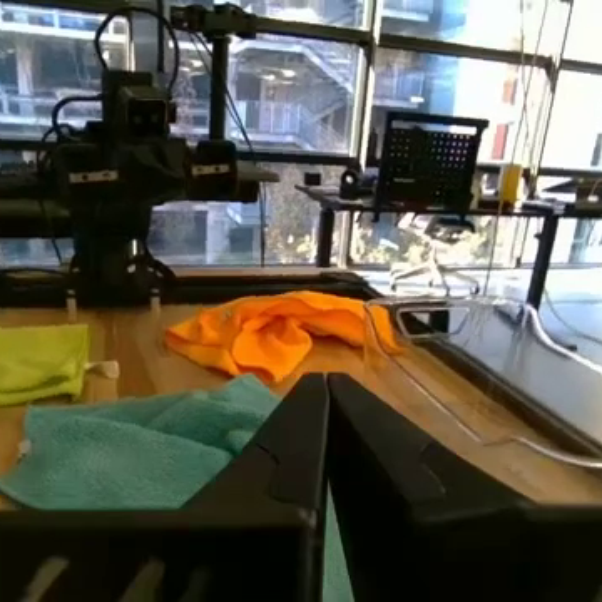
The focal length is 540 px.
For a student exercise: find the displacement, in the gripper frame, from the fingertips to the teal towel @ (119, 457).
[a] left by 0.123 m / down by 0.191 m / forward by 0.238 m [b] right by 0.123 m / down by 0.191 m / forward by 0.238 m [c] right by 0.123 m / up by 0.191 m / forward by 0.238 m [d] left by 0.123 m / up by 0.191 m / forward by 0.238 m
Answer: a
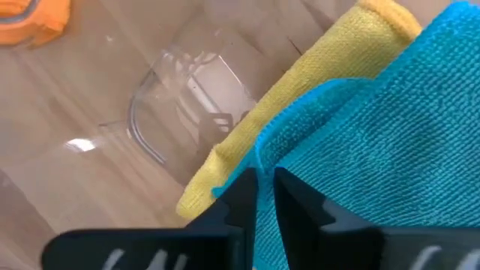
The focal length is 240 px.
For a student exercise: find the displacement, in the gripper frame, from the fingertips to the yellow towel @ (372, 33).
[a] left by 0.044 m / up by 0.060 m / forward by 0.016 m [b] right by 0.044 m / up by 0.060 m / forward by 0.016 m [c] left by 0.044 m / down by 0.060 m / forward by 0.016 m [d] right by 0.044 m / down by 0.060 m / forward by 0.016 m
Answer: b
